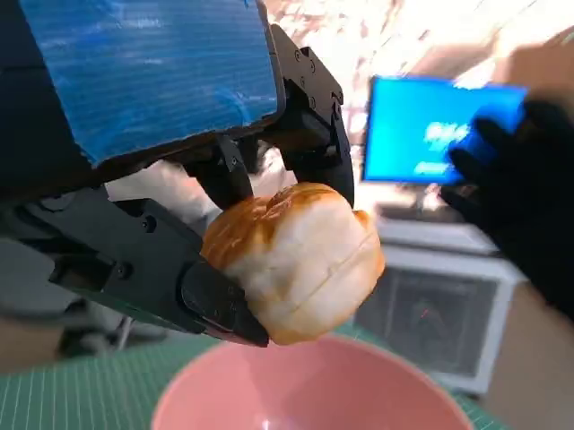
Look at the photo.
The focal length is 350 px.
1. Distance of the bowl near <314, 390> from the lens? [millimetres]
301
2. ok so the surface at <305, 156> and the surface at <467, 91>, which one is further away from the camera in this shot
surface at <467, 91>
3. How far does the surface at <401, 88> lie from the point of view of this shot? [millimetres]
1077
